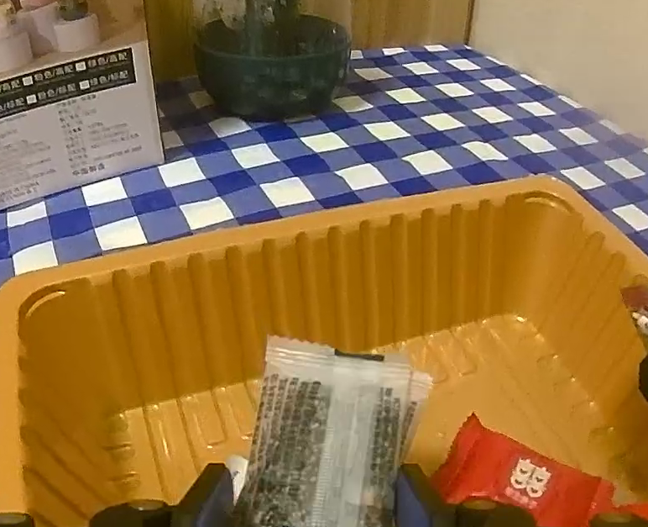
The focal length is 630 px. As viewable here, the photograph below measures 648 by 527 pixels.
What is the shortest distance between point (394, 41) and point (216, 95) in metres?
0.252

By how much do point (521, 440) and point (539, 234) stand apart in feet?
0.339

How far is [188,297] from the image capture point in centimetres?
25.2

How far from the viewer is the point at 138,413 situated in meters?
0.259

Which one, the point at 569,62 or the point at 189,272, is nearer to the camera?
the point at 189,272

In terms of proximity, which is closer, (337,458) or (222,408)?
(337,458)

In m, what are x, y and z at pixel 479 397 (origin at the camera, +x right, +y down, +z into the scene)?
(0.071, 0.060, 0.275)

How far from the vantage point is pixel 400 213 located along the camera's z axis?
0.275m

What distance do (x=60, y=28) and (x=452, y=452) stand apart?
0.322 meters

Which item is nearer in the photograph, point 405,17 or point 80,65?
point 80,65

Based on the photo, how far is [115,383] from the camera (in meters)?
0.254

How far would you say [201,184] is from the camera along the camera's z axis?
0.410 metres

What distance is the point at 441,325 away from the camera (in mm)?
305

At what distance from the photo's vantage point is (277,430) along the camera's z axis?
0.514 feet

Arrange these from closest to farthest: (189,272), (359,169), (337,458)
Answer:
(337,458) < (189,272) < (359,169)

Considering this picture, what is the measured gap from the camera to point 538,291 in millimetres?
306

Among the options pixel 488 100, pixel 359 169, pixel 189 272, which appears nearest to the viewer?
pixel 189 272

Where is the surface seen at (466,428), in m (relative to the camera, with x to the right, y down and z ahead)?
(0.056, 0.063, 0.234)

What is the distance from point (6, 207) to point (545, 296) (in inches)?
13.52

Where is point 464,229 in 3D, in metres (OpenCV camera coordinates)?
(0.066, -0.016, 0.289)

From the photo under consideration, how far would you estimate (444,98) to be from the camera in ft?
1.790

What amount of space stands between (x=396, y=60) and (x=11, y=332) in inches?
19.85

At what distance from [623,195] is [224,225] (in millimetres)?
293
